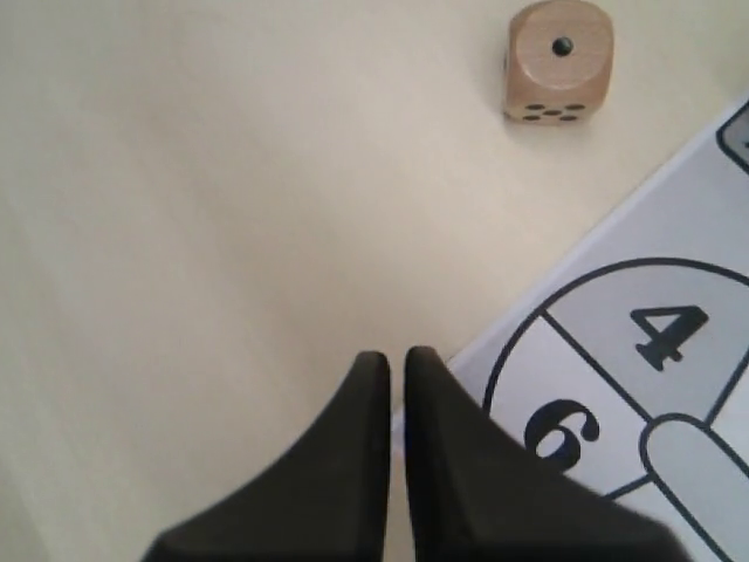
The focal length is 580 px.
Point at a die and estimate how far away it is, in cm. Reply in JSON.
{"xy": [559, 52], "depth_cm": 16.6}
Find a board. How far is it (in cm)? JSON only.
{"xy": [612, 371], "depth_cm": 18.6}
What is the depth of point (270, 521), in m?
0.059
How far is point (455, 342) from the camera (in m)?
0.193
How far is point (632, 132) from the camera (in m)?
0.190
